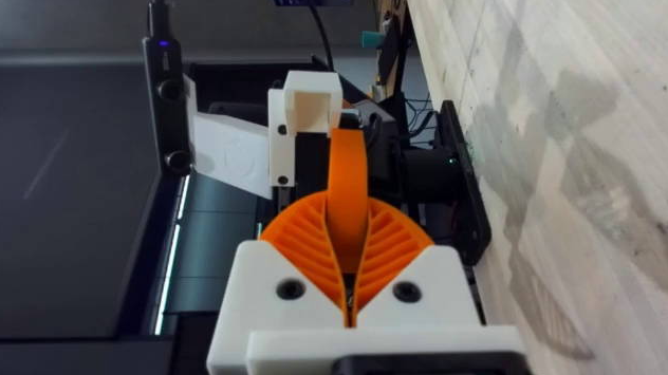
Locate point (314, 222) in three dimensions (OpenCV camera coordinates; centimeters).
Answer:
(-0.7, 1.3, 14.7)

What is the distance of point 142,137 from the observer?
276.4cm

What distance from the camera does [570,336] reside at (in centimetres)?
24.5

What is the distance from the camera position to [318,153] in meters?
0.280

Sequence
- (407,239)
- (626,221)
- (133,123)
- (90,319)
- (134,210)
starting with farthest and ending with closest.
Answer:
(133,123)
(134,210)
(90,319)
(626,221)
(407,239)

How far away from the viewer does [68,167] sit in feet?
8.553

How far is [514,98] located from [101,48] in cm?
351.8

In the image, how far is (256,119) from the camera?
37.5 cm

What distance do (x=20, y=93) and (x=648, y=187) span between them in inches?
149.98

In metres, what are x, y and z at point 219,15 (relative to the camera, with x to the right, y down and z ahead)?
(-0.855, -1.287, 2.869)

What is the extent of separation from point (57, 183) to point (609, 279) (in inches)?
119.90

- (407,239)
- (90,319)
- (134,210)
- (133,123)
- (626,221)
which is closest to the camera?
(407,239)

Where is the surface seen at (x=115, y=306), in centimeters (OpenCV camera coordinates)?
(-119.4, 65.4, 213.3)

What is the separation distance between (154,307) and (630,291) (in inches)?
105.99

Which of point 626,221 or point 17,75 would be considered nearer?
point 626,221

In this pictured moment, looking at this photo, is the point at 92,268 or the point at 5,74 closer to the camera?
the point at 92,268

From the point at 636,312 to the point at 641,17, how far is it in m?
0.143

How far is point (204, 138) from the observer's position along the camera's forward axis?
13.38 inches

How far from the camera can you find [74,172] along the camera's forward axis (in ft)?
8.492

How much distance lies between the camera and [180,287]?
2839mm

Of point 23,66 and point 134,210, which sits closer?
point 134,210

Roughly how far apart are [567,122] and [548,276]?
0.351 ft

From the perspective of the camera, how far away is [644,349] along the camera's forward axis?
18.5 cm
